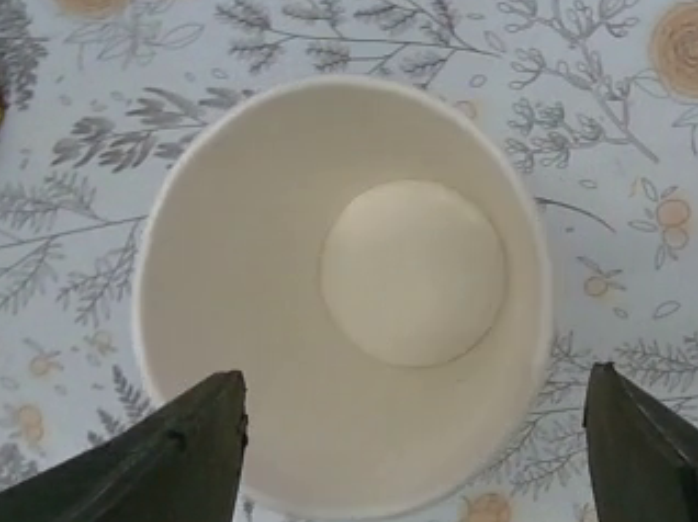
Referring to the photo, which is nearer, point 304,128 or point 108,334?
point 304,128

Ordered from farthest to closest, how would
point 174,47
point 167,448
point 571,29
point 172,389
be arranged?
1. point 174,47
2. point 571,29
3. point 172,389
4. point 167,448

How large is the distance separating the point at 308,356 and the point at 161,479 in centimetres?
13.8

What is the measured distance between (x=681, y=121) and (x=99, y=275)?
25.7cm

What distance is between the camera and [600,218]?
343 millimetres

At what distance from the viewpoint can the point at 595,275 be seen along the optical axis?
0.344 m

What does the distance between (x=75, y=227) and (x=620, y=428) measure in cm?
31.8

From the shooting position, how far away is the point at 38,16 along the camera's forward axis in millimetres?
396

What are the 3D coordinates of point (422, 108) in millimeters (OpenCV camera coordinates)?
(16, -32, 183)

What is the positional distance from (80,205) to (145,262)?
22.9 centimetres

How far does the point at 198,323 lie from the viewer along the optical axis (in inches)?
7.84

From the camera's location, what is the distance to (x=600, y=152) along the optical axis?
13.47 inches

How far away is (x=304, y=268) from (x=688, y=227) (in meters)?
0.170

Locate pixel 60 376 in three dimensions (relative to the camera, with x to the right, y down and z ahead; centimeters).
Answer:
(-13.0, 5.2, 39.9)

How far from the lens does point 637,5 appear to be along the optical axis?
33.7 cm

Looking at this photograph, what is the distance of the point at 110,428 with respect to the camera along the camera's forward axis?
1.295ft

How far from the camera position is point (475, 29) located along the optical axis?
1.156 ft

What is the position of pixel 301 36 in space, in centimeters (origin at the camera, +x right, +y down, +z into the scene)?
(-1.9, -9.5, 36.9)

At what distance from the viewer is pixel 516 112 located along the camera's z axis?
1.146 ft

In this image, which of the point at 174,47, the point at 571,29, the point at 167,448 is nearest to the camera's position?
the point at 167,448

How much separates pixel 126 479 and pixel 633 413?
67 mm

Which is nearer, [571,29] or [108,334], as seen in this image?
[571,29]

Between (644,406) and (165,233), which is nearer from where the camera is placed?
(644,406)
